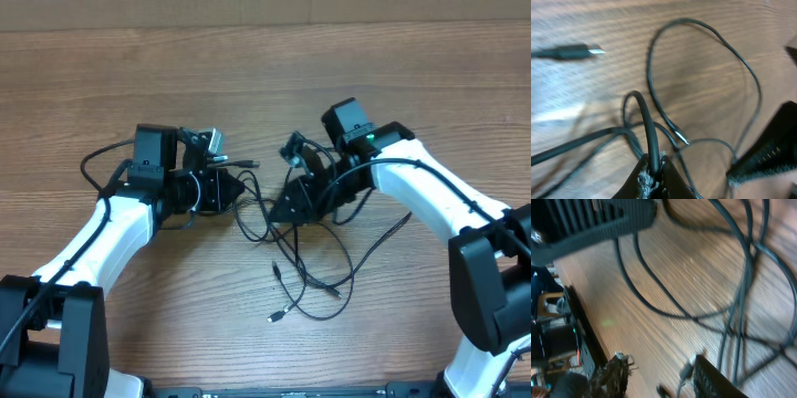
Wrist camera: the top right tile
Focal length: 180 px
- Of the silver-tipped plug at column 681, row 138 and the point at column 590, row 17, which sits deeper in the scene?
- the silver-tipped plug at column 681, row 138
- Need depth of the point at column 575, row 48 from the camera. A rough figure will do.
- 16 cm
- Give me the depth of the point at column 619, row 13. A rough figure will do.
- 19 cm
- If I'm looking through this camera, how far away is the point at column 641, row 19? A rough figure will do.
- 21 cm
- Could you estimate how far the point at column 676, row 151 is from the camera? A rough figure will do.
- 23 cm
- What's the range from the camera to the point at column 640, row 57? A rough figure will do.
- 20 cm
